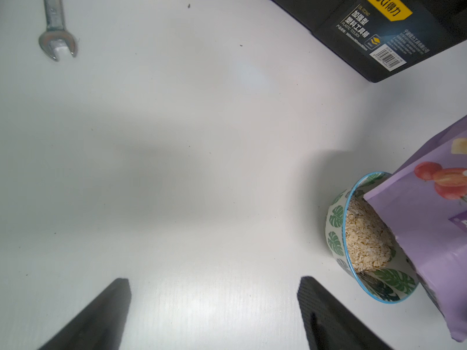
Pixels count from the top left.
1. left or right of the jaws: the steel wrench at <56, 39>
Left
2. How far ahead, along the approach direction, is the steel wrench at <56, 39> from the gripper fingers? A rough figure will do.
6 in
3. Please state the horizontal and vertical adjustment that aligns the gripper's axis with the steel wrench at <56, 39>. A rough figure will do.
Left: 5 in, up: 4 in
